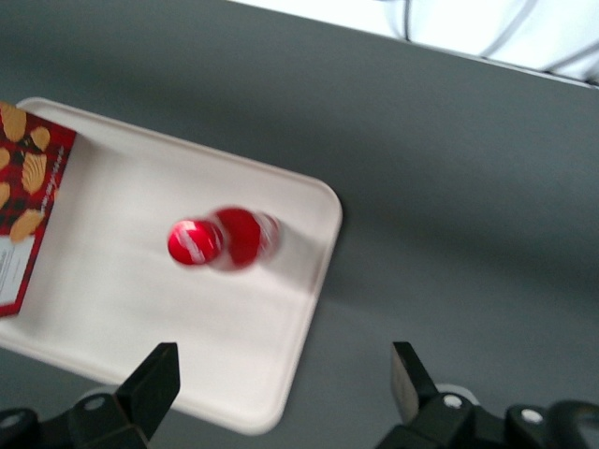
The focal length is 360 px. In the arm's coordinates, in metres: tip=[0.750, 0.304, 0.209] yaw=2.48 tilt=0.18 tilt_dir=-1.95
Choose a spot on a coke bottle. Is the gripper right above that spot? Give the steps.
Coke bottle: pixel (224, 238)
Spot straight below the gripper: (306, 285)
Error right in the image ≈ -0.044 m
Error up in the image ≈ 0.048 m
Image right, in the arm's axes = (cos(yaw), sin(yaw)) = (cos(2.48), sin(2.48)) = (-0.789, 0.614)
Image up, in the arm's axes = (-sin(yaw), cos(yaw)) = (-0.614, -0.789)
Move = error right · image right + error up · image up = -0.044 · (-0.789, 0.614) + 0.048 · (-0.614, -0.789) = (0.005, -0.065) m
Goal = tip + move = (0.750, 0.304) + (0.005, -0.065) = (0.755, 0.239) m
Distance to move = √(0.005² + (-0.065)²) = 0.065 m
Lined up (within 0.02 m)? 0.065 ≥ 0.02, so no
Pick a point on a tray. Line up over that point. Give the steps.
Tray: pixel (140, 308)
Spot straight below the gripper: (306, 285)
Error right in the image ≈ -0.179 m
Error up in the image ≈ -0.023 m
Image right, in the arm's axes = (cos(yaw), sin(yaw)) = (cos(2.48), sin(2.48)) = (-0.789, 0.614)
Image up, in the arm's axes = (-sin(yaw), cos(yaw)) = (-0.614, -0.789)
Move = error right · image right + error up · image up = -0.179 · (-0.789, 0.614) + (-0.023) · (-0.614, -0.789) = (0.155, -0.092) m
Goal = tip + move = (0.750, 0.304) + (0.155, -0.092) = (0.905, 0.212) m
Distance to move = √(0.155² + (-0.092)²) = 0.180 m
Lined up before moving (within 0.02 m)? 0.180 ≥ 0.02, so no
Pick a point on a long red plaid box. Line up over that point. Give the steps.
Long red plaid box: pixel (23, 200)
Spot straight below the gripper: (306, 285)
Error right in the image ≈ -0.274 m
Error up in the image ≈ 0.090 m
Image right, in the arm's axes = (cos(yaw), sin(yaw)) = (cos(2.48), sin(2.48)) = (-0.789, 0.614)
Image up, in the arm's axes = (-sin(yaw), cos(yaw)) = (-0.614, -0.789)
Move = error right · image right + error up · image up = -0.274 · (-0.789, 0.614) + 0.090 · (-0.614, -0.789) = (0.161, -0.239) m
Goal = tip + move = (0.750, 0.304) + (0.161, -0.239) = (0.911, 0.065) m
Distance to move = √(0.161² + (-0.239)²) = 0.288 m
Lined up before moving (within 0.02 m)? 0.288 ≥ 0.02, so no
